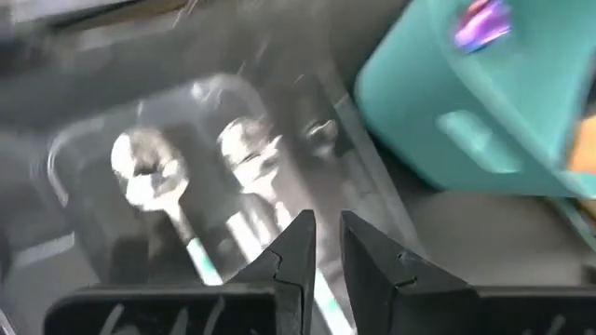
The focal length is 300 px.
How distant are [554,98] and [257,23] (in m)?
0.289

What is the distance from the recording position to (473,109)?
0.571 ft

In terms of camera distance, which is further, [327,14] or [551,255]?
[551,255]

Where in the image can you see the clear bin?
[65, 154]

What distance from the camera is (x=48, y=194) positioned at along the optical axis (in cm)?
17.0

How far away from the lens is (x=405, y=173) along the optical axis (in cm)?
27.2

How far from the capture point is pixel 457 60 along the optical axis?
0.160 m

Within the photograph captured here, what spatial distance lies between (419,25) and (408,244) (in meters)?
0.173

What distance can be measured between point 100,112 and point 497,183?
0.905 feet

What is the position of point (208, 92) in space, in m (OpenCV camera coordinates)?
(-0.066, -0.055, 0.215)

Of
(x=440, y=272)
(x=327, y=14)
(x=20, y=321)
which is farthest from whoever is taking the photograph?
(x=327, y=14)

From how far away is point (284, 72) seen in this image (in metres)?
0.243

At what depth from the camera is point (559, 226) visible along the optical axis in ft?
1.123

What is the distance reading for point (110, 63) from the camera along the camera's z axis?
0.641 feet

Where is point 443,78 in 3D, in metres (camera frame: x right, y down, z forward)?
(0.083, -0.053, 0.174)

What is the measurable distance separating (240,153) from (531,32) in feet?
1.222

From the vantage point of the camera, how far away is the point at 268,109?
232 mm
